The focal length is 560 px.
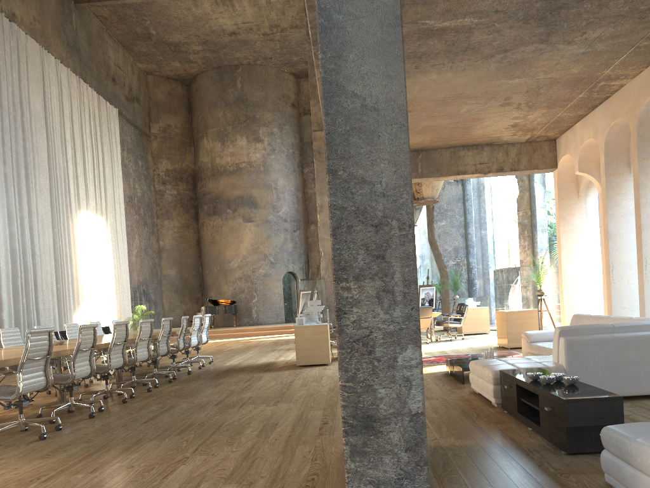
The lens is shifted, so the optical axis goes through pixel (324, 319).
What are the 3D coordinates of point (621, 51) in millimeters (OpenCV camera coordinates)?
(3517, -3184, 6625)

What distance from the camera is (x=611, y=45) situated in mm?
6455

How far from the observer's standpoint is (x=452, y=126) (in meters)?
9.14

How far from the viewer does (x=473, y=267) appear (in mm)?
26788

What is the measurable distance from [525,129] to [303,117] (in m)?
17.9

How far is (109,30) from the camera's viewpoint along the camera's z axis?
20.4 metres

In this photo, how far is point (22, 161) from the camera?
14.1 metres

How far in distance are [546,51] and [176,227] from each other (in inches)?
814

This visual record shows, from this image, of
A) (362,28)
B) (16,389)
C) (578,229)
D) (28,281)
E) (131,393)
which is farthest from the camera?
(28,281)

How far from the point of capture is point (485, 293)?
2779cm

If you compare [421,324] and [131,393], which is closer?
[131,393]

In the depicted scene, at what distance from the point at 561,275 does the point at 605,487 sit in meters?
8.26

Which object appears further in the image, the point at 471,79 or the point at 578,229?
the point at 578,229

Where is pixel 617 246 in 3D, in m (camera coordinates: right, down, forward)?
(4.48, -1.11, 8.55)

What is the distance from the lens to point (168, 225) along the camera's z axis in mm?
24773

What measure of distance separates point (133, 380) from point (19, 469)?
3.91m

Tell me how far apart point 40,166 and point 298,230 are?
12110mm

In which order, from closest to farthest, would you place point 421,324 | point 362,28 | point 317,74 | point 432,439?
1. point 362,28
2. point 432,439
3. point 317,74
4. point 421,324

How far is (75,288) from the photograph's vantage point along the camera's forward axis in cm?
1654

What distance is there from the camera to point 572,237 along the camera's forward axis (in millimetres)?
10470

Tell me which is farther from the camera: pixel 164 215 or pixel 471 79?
pixel 164 215

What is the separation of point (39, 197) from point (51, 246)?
132 cm

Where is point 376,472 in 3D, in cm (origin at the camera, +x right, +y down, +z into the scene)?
(27, 82, 298)
